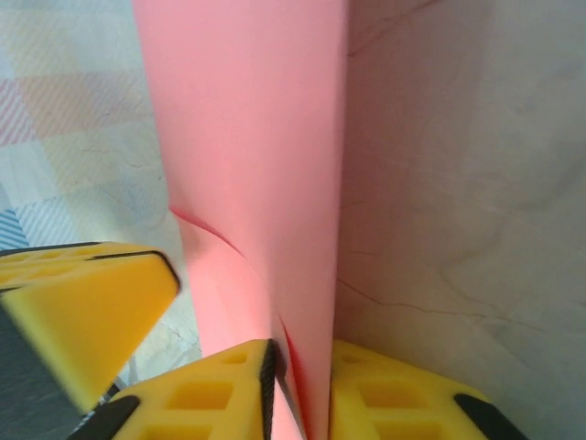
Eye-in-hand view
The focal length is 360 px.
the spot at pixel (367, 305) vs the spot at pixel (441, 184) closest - The spot at pixel (441, 184).
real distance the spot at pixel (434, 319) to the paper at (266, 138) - 0.051 m.
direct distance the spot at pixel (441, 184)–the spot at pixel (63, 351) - 0.091 m.
